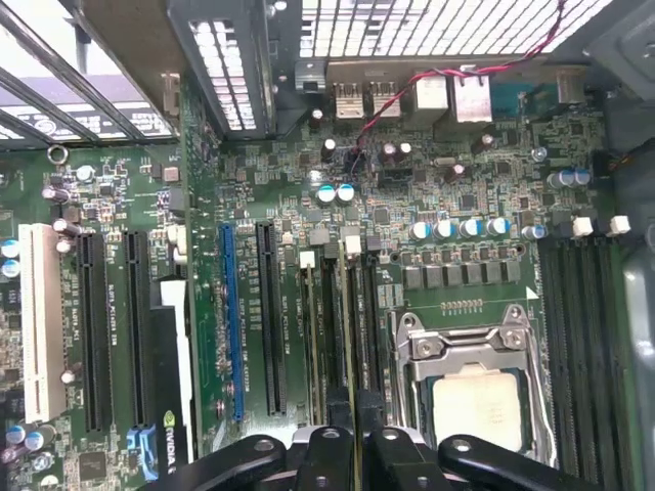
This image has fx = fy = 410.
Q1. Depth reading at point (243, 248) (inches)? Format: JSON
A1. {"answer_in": 7.8}

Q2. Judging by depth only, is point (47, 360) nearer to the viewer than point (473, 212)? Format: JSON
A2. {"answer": true}

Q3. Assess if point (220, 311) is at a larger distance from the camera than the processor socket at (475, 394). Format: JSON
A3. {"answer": false}

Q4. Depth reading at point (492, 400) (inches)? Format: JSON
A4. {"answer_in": 7.7}

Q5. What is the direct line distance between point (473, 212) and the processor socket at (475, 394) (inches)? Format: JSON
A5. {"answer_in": 3.6}

